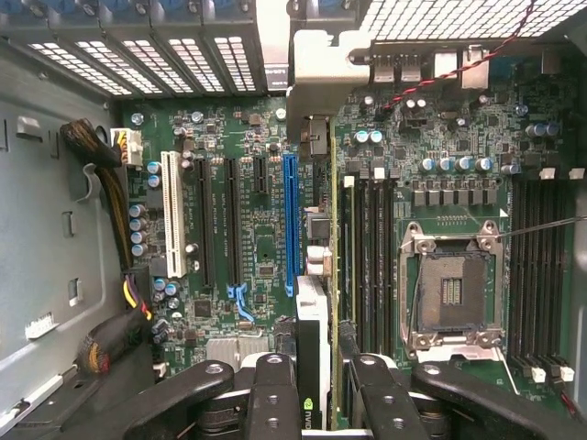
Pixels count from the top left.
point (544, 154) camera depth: 25.7 cm
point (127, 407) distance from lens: 8.2 cm
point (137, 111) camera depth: 25.0 cm
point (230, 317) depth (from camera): 26.4 cm
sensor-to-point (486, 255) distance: 25.9 cm
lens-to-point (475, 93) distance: 23.6 cm
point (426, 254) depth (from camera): 25.9 cm
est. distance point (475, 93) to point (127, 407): 25.6 cm
